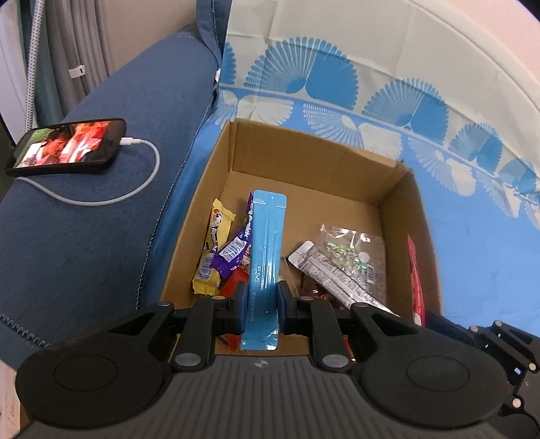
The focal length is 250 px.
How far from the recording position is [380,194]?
38.2 centimetres

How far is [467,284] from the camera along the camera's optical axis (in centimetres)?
37.5

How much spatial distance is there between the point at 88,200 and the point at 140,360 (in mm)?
205

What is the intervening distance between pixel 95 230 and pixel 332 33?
1.896ft

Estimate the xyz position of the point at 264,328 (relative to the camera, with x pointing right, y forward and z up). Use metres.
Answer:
(0.000, 0.145, -0.063)

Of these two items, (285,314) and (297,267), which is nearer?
(285,314)

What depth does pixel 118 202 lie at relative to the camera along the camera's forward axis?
8.65 inches

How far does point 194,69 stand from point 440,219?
1.949 feet

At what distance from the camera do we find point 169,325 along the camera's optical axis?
8.4 cm

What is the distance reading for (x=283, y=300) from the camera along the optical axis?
0.110 meters

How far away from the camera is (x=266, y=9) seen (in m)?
0.392

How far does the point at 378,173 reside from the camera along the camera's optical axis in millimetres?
347

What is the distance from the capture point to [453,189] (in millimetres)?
514

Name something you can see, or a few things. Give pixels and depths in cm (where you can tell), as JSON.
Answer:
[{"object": "silver stick pack", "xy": [333, 276], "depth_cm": 29.2}, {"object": "long blue snack stick", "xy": [266, 250], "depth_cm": 15.5}, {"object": "white charging cable", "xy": [137, 192]}, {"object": "open cardboard box", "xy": [398, 209], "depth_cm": 34.5}, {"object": "phone", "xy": [68, 146], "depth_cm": 20.0}, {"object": "yellow bar", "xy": [212, 250], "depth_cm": 28.9}]

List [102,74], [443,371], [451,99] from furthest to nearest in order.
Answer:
1. [102,74]
2. [451,99]
3. [443,371]

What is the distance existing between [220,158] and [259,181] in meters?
0.095

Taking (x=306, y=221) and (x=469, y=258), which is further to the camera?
(x=469, y=258)

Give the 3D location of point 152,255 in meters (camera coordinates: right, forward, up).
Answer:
(-0.152, 0.316, -0.040)
